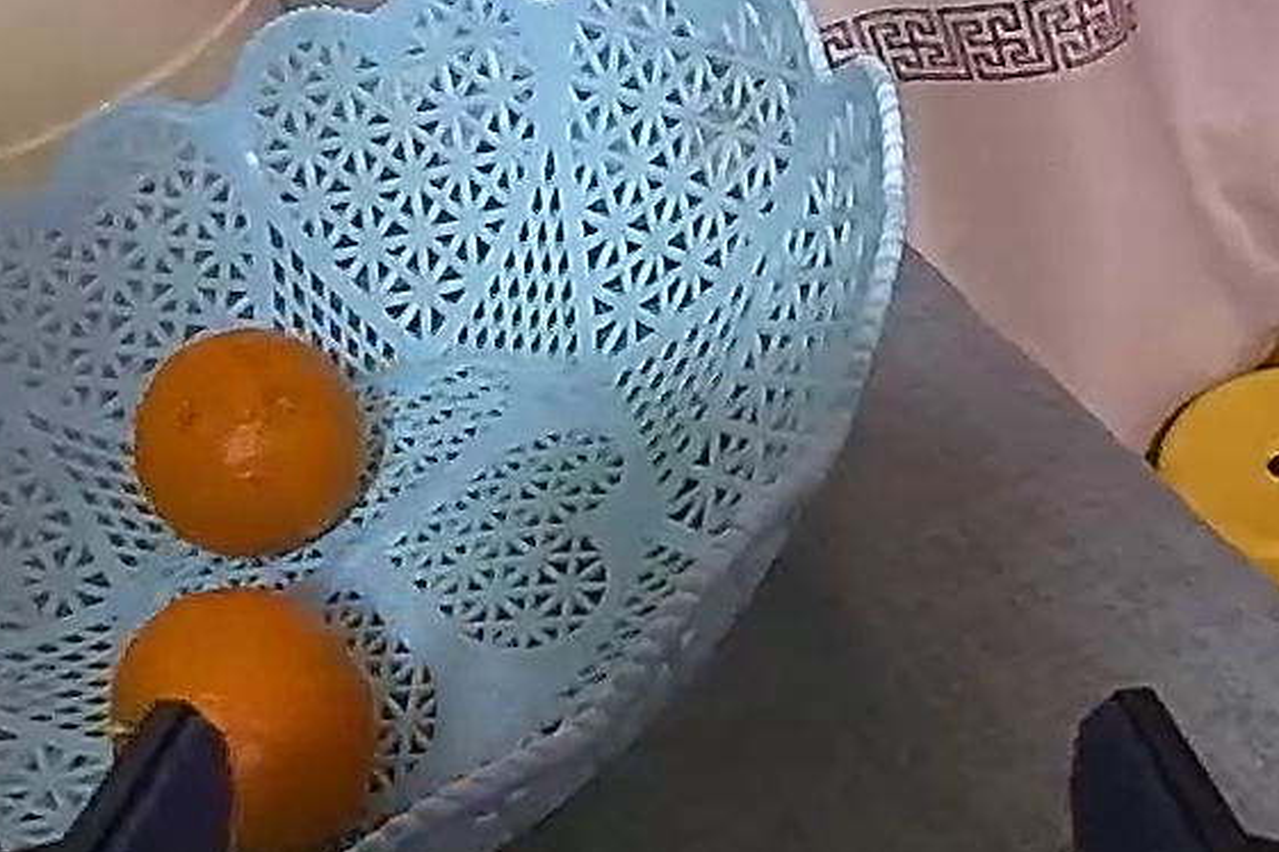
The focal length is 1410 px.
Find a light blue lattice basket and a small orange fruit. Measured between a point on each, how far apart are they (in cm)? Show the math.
Light blue lattice basket: pixel (596, 235), depth ≈ 26.2 cm
Small orange fruit: pixel (240, 431), depth ≈ 23.0 cm
Difference in the image plane ≈ 6.9 cm
Depth difference = 26.2 - 23.0 = 3.2 cm
Straight-line distance = √(difference in the image plane² + depth difference²) = √(6.9² + 3.2²) = 7.6 cm
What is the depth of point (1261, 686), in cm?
16.5
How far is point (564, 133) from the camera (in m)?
0.27
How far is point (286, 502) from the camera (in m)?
0.23
